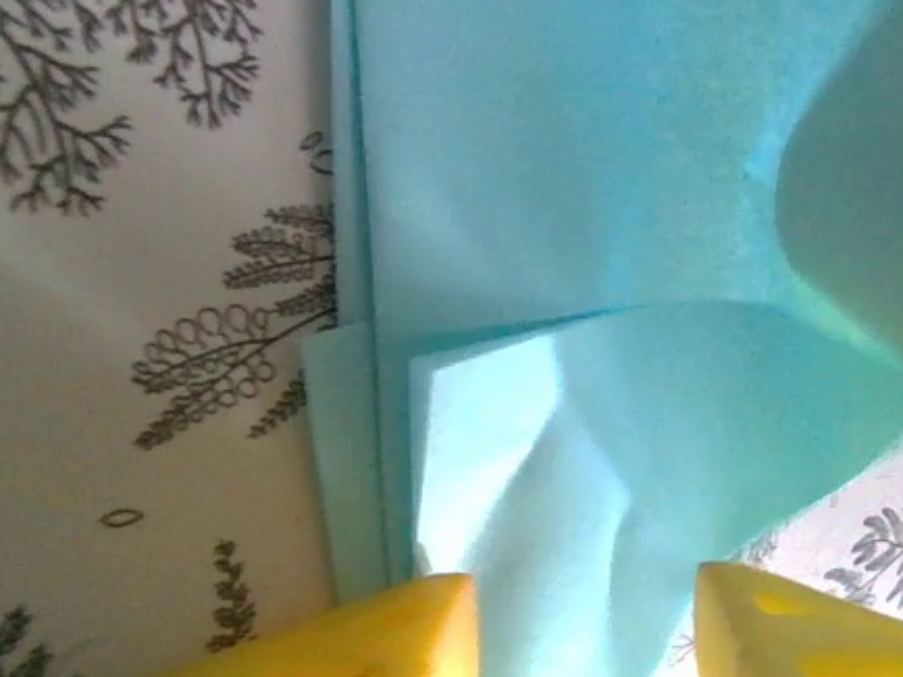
- i need the depth for the light-blue paper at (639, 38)
1) 16.4 centimeters
2) 42.4 centimeters
3) 10.2 centimeters
4) 26.4 centimeters
- 3) 10.2 centimeters
- How should I move — left/right, up/down — so the gripper aims at the light-blue paper?
1) right 0.7 centimeters, down 5.8 centimeters
2) right 0.7 centimeters, up 5.8 centimeters
- 2) right 0.7 centimeters, up 5.8 centimeters
